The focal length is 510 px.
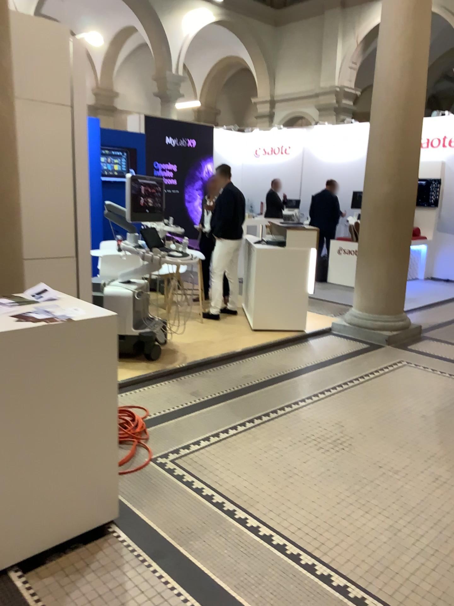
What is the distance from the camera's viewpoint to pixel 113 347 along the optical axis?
7.27 ft

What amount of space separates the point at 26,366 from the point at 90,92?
2.30 metres

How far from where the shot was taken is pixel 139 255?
444cm

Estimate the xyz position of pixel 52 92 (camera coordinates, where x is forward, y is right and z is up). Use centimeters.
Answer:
(319, -111, 132)

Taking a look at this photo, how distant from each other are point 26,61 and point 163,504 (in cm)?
269

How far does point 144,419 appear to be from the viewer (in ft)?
11.1

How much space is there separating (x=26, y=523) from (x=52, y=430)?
1.27 ft

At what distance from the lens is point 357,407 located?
145 inches

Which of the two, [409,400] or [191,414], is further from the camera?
[409,400]

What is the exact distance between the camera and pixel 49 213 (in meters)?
3.32

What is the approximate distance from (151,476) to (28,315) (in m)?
1.17

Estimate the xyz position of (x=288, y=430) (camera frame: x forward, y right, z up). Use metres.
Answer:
(3.29, 0.39, -0.84)

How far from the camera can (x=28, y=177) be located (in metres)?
3.16

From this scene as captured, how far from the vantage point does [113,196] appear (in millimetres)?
4059

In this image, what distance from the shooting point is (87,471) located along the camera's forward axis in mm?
2182

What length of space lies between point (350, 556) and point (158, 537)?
83 cm

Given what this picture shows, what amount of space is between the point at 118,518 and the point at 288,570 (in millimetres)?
814

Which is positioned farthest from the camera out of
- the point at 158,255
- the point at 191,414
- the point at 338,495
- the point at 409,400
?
the point at 158,255

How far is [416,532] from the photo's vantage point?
2334 millimetres

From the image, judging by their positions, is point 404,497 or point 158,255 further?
point 158,255

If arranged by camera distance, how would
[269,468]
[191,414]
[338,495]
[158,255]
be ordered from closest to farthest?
[338,495], [269,468], [191,414], [158,255]

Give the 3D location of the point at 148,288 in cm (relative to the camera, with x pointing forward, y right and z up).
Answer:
(465, -73, 11)

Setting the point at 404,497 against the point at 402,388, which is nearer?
the point at 404,497
